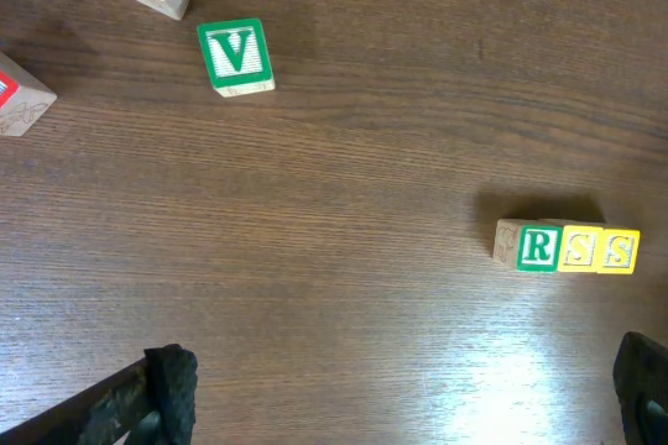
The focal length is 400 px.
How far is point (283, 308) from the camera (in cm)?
25.3
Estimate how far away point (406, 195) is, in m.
0.259
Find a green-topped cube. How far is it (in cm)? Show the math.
Location: (231, 38)
Edge pixels: (206, 64), (266, 50)
Apparent size = √((266 - 206)² + (64 - 50)²) = 62 px
True size ≈ 3.0 cm
Distance = focal length × true size / apparent size = 400 × 3.0 / 62 = 19.4 cm
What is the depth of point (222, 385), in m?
0.251
